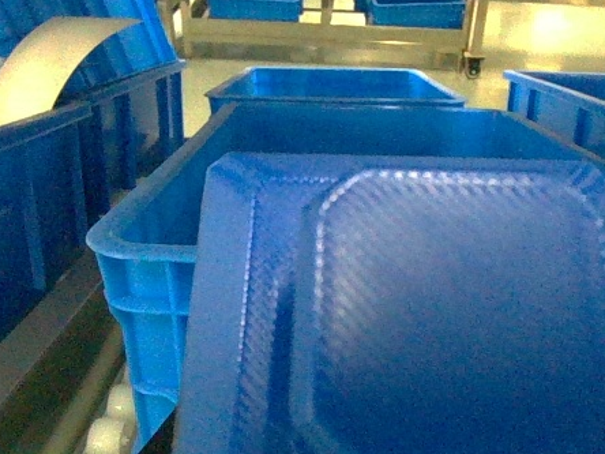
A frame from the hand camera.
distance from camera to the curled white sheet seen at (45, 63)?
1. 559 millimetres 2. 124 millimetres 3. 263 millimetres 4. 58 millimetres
1. 559 millimetres
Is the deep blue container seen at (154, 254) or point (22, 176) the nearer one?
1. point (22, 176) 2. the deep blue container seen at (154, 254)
2. the deep blue container seen at (154, 254)
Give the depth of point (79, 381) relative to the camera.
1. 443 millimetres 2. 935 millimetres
1. 443 millimetres
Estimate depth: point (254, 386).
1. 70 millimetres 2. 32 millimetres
1. 70 millimetres
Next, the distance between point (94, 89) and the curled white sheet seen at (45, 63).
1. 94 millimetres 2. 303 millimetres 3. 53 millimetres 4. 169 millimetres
1. 94 millimetres
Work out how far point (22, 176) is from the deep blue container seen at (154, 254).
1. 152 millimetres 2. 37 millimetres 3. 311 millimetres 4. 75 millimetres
3. 311 millimetres
